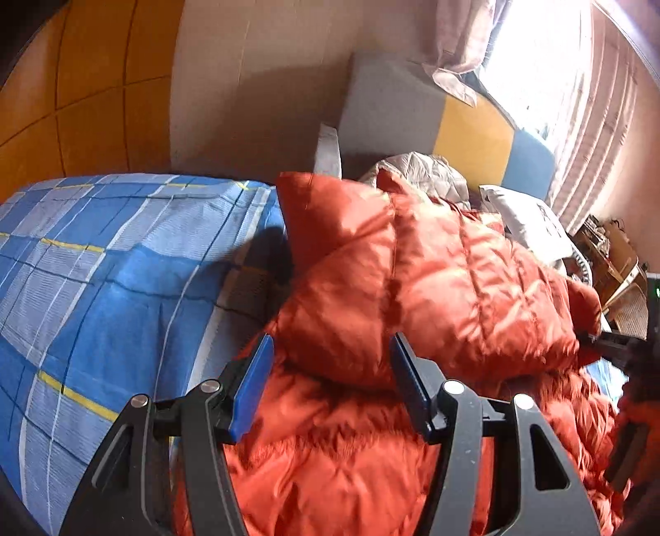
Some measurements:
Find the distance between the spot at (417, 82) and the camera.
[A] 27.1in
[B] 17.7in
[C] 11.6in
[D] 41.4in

[A]

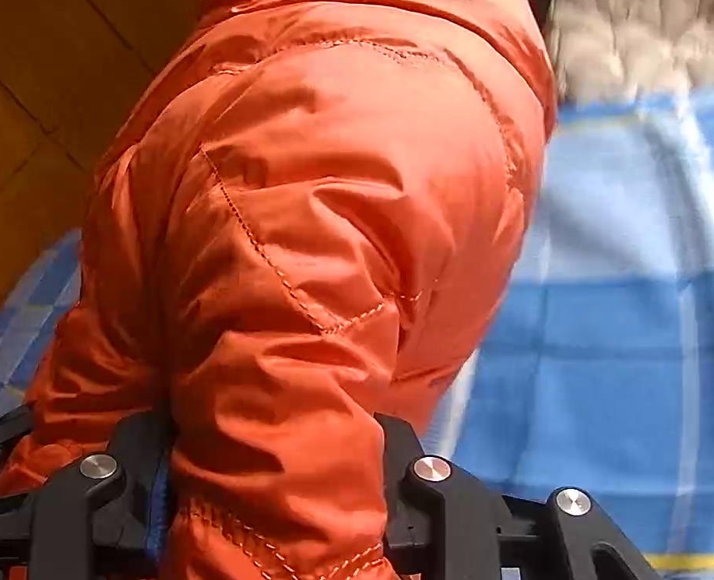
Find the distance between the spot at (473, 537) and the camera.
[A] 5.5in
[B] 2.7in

[B]

